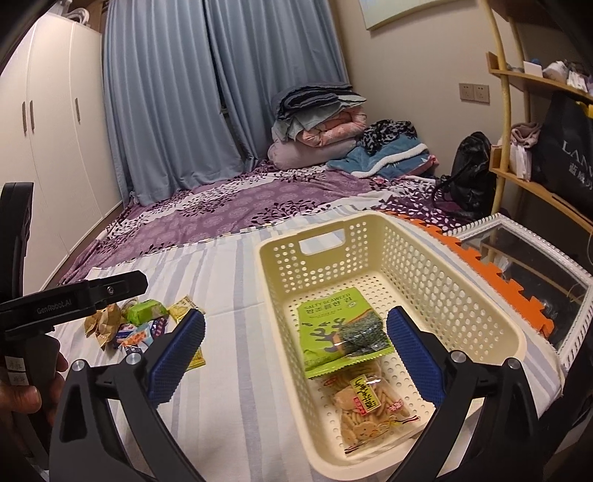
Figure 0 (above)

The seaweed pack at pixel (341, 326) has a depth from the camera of 0.22 m.
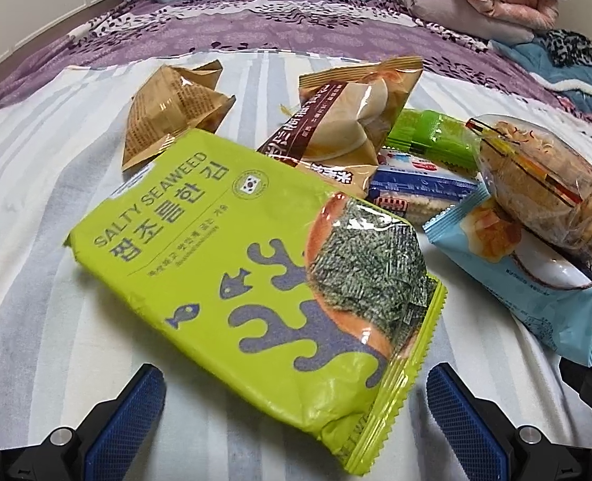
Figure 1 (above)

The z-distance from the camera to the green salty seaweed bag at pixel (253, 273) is 0.10 m.
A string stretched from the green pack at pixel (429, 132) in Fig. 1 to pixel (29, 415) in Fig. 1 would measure 0.25 m.
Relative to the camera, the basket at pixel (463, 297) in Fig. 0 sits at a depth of 0.18 m.
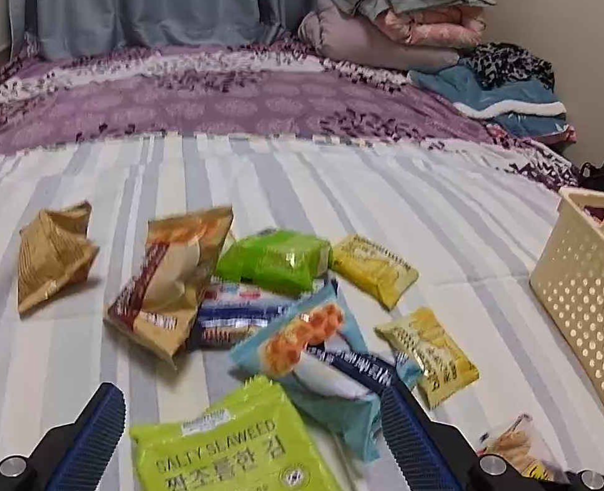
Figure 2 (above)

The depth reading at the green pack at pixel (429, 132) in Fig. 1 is 0.17 m.
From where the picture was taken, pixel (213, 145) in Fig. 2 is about 0.64 m away.
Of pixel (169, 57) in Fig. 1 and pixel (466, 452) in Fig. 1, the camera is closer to pixel (466, 452) in Fig. 1.
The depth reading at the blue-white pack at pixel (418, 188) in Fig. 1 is 0.16 m.
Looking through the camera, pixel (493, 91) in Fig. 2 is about 1.14 m away.
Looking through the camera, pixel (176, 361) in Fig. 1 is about 0.11 m away.
